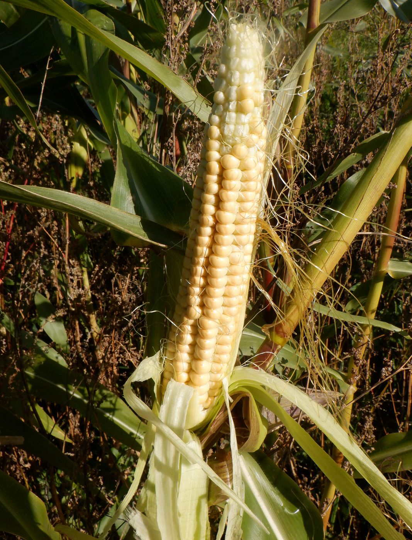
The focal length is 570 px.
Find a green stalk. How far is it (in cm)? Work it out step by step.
Pixel: (369, 314)
Edge pixels: (323, 524), (404, 160)
Span in pixels = √((404 − 323)² + (524 − 160)²) = 373 px
True span ≈ 25.0 cm
Distance = focal length × true span / span in pixels = 570 × 25.0 / 373 = 38.2 cm
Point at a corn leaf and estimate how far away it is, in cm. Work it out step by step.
Pixel: (87, 402)
Edge pixels: (27, 368), (143, 435)
Span in pixels = √((143 − 27)² + (435 − 368)²) = 134 px
True span ≈ 9.6 cm
Distance = focal length × true span / span in pixels = 570 × 9.6 / 134 = 40.8 cm
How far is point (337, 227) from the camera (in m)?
0.29
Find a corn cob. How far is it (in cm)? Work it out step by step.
Pixel: (221, 225)
Edge pixels: (199, 419), (248, 25)
Span in pixels = √((248 − 199)² + (419 − 25)²) = 397 px
True span ≈ 18.7 cm
Distance = focal length × true span / span in pixels = 570 × 18.7 / 397 = 26.8 cm
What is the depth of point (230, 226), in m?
0.27
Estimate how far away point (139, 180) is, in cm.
32.2
